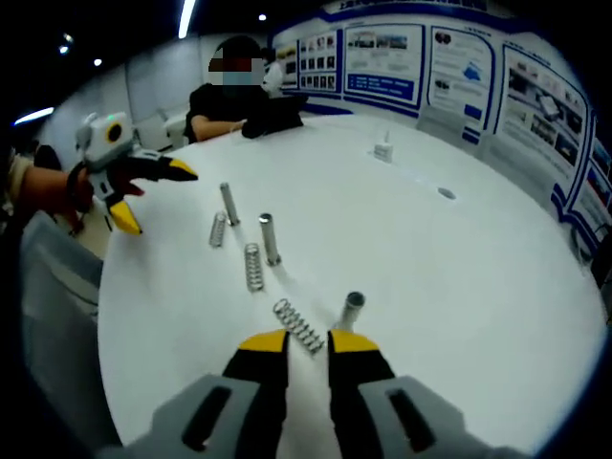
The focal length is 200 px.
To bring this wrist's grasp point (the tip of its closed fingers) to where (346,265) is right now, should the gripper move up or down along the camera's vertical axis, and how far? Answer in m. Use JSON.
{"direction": "up", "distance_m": 0.032}

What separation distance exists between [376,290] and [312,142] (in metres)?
0.45

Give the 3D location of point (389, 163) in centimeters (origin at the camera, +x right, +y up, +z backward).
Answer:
(18.0, 16.2, -40.7)

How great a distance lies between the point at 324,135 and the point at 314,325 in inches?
21.75

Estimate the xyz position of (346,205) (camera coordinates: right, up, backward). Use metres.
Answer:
(0.053, 0.044, -0.281)

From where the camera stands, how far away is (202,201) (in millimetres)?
293

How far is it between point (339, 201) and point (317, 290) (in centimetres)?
15.2

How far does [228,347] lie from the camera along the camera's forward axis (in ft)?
0.45

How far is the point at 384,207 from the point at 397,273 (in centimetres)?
12.0

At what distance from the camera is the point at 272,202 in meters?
0.29

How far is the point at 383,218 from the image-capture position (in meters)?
0.26

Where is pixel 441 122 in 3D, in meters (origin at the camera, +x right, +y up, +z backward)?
(1.169, 1.004, -1.293)

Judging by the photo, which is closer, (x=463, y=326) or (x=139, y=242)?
(x=463, y=326)

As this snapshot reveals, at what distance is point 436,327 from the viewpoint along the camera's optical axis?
0.14 m

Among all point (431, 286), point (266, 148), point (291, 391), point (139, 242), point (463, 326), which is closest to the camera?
point (291, 391)

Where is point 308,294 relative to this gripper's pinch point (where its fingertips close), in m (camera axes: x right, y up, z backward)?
(-0.005, 0.009, -0.053)

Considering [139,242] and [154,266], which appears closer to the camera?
[154,266]

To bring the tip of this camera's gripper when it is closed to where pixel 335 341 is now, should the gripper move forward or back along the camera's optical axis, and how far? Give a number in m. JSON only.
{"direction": "back", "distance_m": 0.035}

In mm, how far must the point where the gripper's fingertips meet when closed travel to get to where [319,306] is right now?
44

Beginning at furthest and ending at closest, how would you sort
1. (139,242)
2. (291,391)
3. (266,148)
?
(266,148), (139,242), (291,391)

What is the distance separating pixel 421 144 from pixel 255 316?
717 mm

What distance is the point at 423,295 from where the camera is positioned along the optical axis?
0.17 m

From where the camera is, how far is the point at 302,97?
55.9cm

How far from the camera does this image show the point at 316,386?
0.385 ft

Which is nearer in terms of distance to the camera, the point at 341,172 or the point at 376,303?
the point at 376,303

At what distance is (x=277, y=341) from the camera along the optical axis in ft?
0.31

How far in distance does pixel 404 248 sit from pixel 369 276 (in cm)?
6.5
